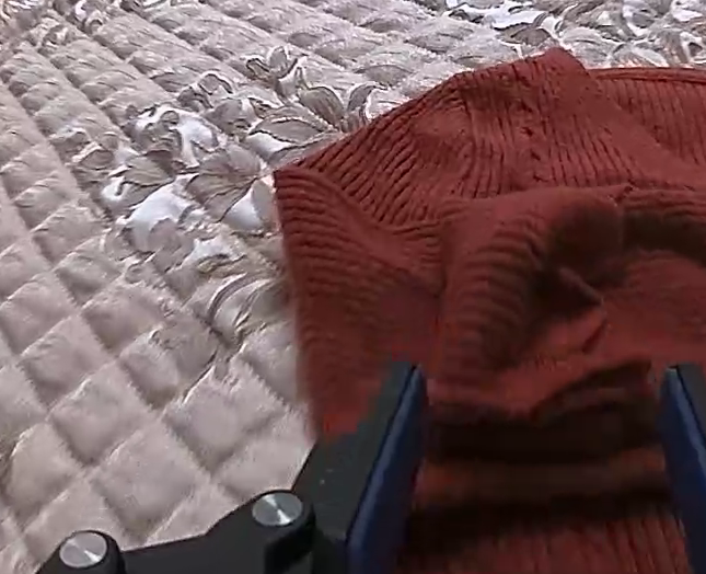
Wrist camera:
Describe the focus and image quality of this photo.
Slightly soft, with some blur
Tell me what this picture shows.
A gripper with blue-lined jaws is positioned over a ribbed, reddish-brown piece of knitted fabric lying on a pale quilted cover with a floral pattern.
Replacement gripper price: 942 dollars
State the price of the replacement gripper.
The replacement gripper costs 942 dollars.
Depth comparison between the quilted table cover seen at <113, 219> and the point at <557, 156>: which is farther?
Of the quilted table cover seen at <113, 219> and the point at <557, 156>, the more distant from the viewpoint is the quilted table cover seen at <113, 219>.
